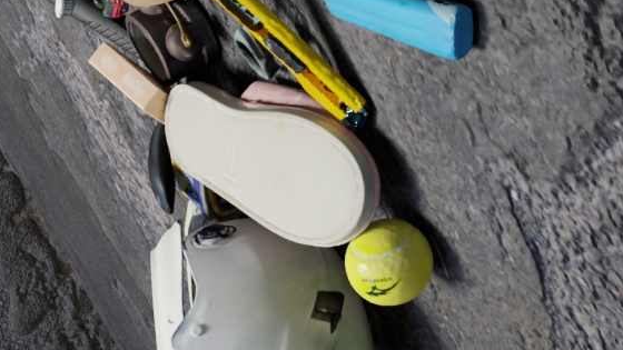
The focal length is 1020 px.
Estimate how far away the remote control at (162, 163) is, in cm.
102.6
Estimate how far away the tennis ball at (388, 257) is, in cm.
76.2
